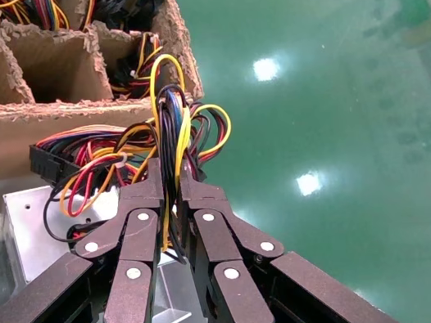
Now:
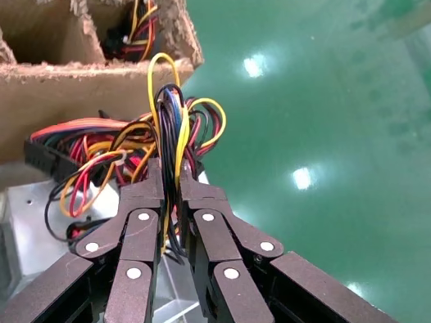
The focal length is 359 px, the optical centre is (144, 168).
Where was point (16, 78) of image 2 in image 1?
[34, 116]
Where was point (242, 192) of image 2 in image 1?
[246, 198]
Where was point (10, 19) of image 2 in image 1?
[28, 54]
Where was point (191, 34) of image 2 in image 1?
[193, 69]
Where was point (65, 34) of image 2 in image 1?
[77, 66]
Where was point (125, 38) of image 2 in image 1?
[132, 72]
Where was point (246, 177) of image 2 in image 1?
[250, 183]
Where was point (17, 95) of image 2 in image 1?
[34, 129]
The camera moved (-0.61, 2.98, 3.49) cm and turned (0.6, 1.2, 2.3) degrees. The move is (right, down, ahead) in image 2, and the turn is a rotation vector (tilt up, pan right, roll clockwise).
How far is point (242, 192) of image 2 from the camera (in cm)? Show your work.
Match in image 1: (246, 198)
Lens distortion: small
Without the rotation = (246, 198) rotated by (-0.6, -1.2, -2.3) degrees = (239, 198)
Disparity in y = 198 - 192 = 6 px, too small to triangulate
Depth ≈ 168.5 cm
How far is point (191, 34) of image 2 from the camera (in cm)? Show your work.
Match in image 1: (193, 69)
Lens distortion: small
Without the rotation = (193, 69) rotated by (-0.6, -1.2, -2.3) degrees = (181, 72)
Disparity in y = 72 - 34 = 38 px
Pixels from centre = 72 - 168 = -96 px
Depth = (focal length · move down - pixels from centre · move ahead) / disparity = (359 · 2.98 - (-96) · 3.49) / 38 = (1069.82 - (-335.04)) / 38 = 1404.86 / 38 = 37.0 cm
